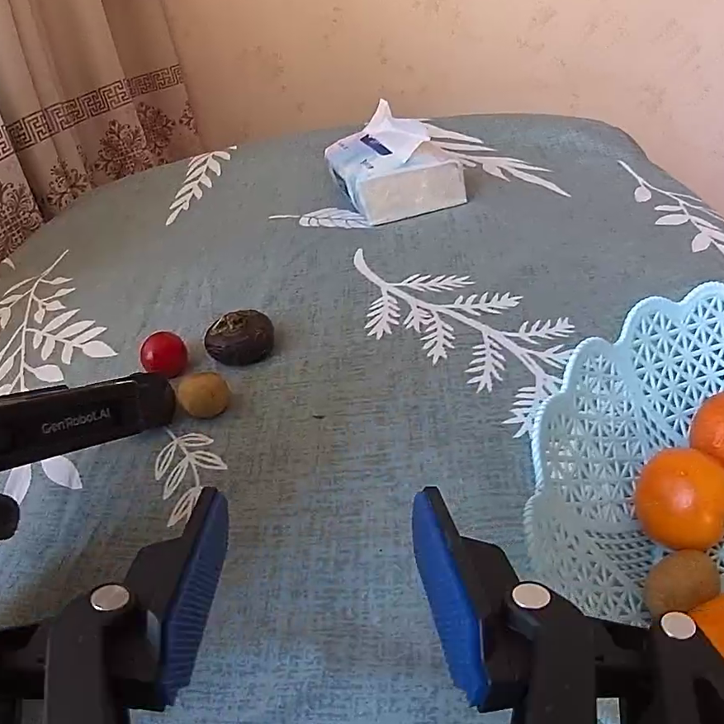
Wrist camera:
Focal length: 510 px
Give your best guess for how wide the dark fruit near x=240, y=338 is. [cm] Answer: I'd estimate 4.2 cm.
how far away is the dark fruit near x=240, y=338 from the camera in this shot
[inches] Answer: 11.5 in from the camera.
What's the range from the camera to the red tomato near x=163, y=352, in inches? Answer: Estimated at 11.7 in.
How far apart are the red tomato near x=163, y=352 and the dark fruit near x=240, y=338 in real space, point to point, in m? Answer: My estimate is 0.050 m.
